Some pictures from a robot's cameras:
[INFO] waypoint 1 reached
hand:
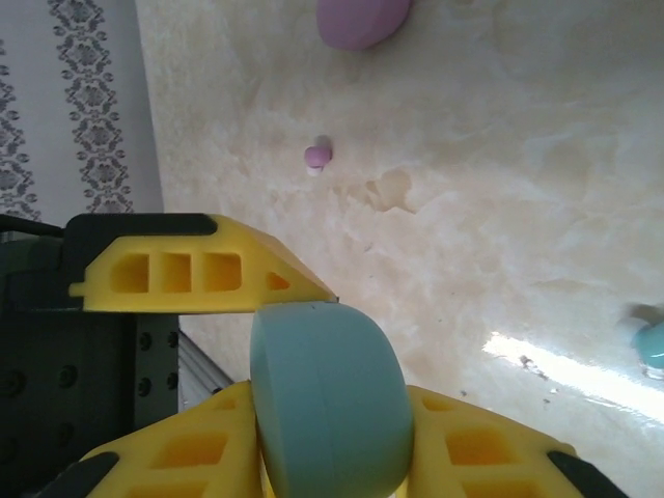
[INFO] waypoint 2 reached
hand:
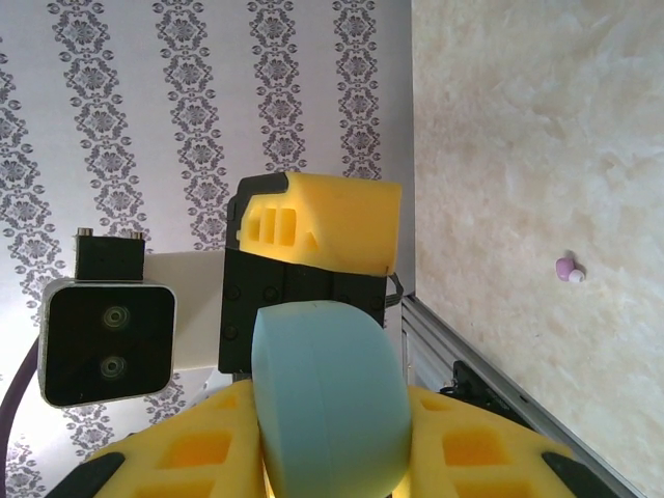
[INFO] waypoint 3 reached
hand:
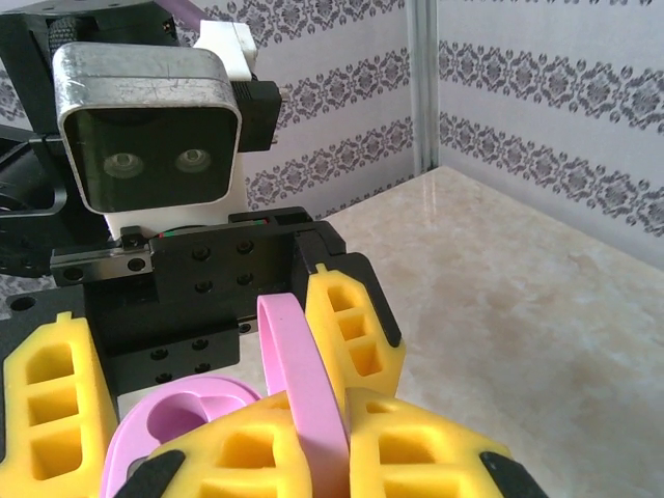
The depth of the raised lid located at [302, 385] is 72 mm.
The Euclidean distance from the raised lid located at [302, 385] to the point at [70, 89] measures 82 mm.
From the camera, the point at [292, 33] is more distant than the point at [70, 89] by 572 mm.
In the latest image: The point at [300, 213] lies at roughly 174 mm from the camera.
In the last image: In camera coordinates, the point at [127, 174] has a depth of 109 mm.
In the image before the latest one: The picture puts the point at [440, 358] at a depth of 677 mm.
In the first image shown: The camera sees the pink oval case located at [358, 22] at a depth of 220 mm.
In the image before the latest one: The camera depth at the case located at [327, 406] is 70 mm.
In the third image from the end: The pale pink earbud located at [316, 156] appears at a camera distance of 295 mm.
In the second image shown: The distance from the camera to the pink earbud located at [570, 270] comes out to 365 mm.
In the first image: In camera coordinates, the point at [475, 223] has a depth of 215 mm.
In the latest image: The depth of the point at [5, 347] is 106 mm.
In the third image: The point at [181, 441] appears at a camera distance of 67 mm.
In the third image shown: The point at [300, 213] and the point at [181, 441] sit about 118 mm from each other.
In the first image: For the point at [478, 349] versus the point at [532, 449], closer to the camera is the point at [532, 449].
